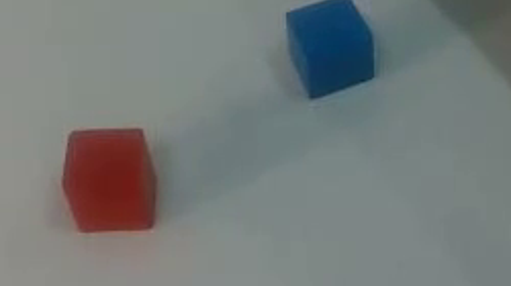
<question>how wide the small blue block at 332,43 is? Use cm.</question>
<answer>Approximately 3.4cm.</answer>
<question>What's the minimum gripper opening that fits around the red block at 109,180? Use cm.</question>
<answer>Approximately 3.3cm.</answer>
